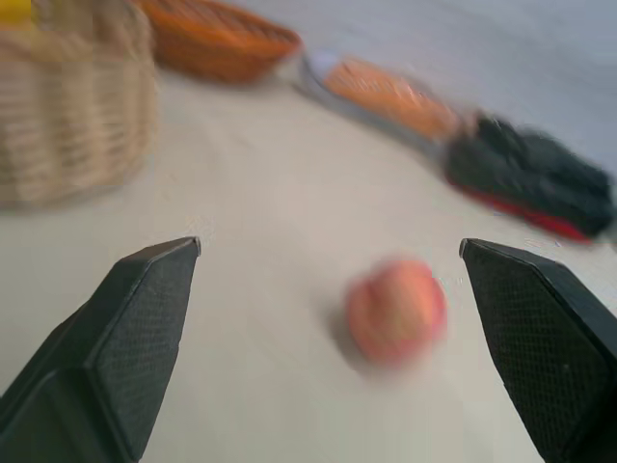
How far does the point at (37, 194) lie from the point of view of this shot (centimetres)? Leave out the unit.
22.6
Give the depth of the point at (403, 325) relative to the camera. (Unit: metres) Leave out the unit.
0.209
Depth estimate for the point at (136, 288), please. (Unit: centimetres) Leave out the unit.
6.7
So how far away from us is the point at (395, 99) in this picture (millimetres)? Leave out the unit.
553
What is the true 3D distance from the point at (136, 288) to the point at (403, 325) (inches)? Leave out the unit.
6.7
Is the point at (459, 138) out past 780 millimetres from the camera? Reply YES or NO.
NO
